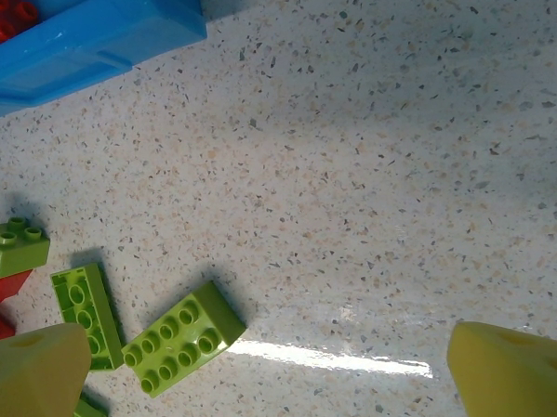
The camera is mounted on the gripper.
Is the lime green lego at pixel column 84, row 302 on the gripper's right or left side? Tell me briefly.

Left, that's it.

how far left or right do the fingers have to go to be in line with the studs-up green lego at pixel column 201, row 327
Tell me briefly.

Approximately 3.1 cm to the left.

If the hand keeps moving straight where it points, how far until the fingertips are level with the studs-up green lego at pixel column 201, row 327? Tell me briefly.

Close to 6.4 cm.

